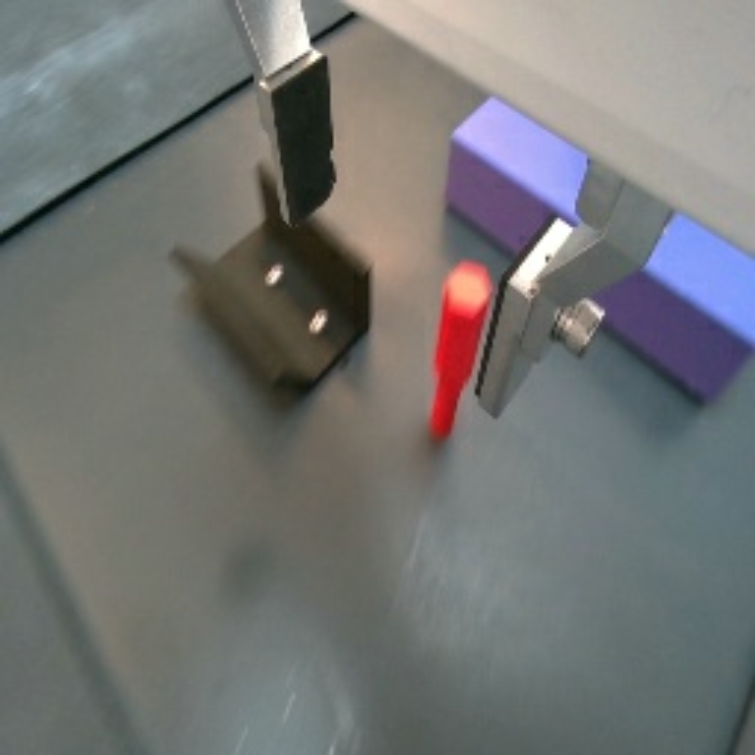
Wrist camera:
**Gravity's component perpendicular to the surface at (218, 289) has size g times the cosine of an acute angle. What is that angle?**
about 50°

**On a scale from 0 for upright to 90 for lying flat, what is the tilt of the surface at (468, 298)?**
about 87°

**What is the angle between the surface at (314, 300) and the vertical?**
about 88°

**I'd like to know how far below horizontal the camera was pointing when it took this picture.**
about 56°

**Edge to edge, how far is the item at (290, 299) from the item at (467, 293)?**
about 6.9 centimetres

